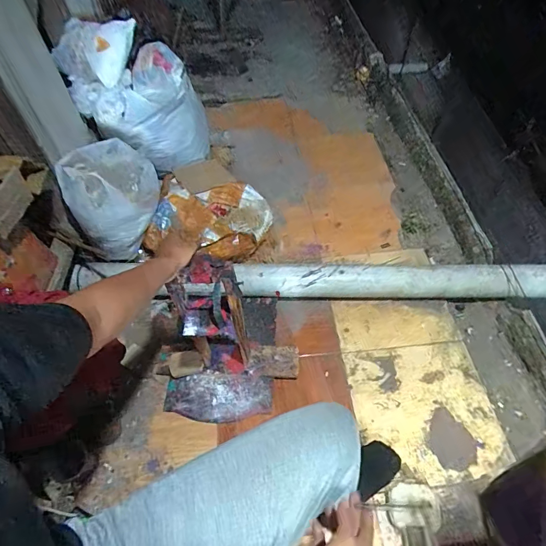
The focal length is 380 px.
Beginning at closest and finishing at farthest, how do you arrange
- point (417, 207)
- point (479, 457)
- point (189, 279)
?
point (189, 279), point (479, 457), point (417, 207)

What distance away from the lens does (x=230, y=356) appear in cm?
117.5

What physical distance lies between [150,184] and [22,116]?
39.3 centimetres

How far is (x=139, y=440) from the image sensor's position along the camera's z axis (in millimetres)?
1084

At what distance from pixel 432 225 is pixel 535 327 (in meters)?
0.520

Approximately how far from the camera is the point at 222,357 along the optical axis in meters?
1.174

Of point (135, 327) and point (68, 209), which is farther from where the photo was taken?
point (135, 327)

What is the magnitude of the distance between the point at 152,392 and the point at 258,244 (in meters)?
0.602

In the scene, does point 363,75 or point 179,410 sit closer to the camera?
point 179,410

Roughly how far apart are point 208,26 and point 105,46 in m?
1.122

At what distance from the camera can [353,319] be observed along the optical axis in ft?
4.263

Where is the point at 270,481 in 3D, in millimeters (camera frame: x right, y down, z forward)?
(-4, 279, 512)

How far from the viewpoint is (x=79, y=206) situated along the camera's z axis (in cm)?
110.1

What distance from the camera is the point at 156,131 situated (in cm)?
130.2

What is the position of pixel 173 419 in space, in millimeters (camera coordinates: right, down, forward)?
(-293, 430, 1117)

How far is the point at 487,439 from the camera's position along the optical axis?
1061mm

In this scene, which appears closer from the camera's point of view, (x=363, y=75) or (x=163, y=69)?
(x=163, y=69)

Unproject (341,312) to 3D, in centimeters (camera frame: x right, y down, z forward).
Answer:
(23.3, 13.6, 130.3)

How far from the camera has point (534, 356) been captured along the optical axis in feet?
3.726

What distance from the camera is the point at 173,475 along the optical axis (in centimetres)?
52.3

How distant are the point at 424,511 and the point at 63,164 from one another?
138.9 cm

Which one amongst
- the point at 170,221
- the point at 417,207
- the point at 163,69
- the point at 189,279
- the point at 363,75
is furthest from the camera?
the point at 363,75

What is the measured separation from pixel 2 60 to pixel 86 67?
33.9 cm
